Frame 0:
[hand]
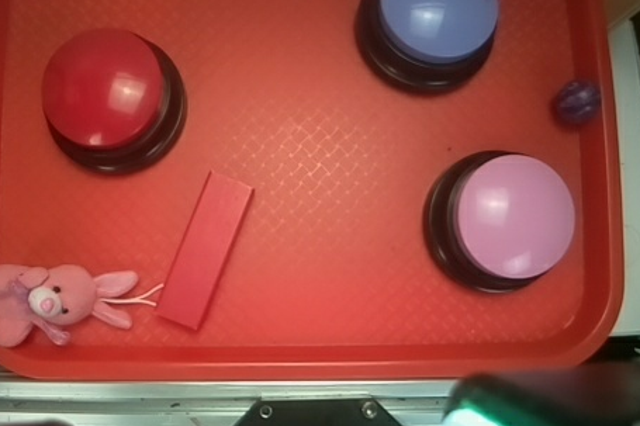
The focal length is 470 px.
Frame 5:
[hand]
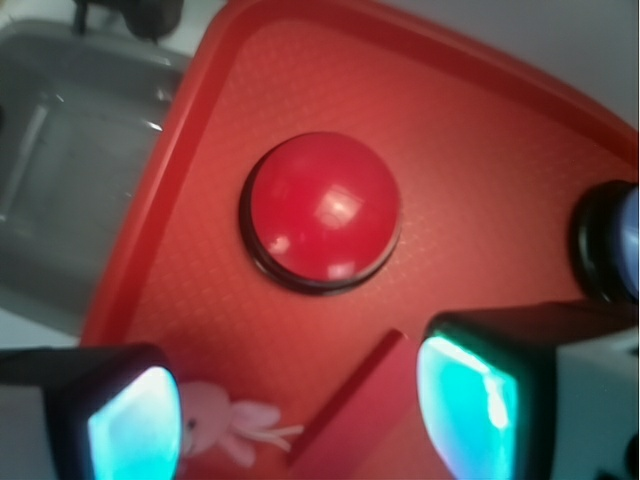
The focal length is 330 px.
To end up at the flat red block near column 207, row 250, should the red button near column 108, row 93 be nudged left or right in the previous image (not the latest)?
Right

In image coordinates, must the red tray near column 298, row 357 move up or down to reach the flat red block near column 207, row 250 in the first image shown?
Up

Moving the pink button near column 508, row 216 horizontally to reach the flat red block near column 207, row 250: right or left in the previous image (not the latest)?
Left

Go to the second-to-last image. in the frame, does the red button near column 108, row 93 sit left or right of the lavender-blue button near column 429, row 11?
Left

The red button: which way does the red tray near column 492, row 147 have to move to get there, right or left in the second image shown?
Left

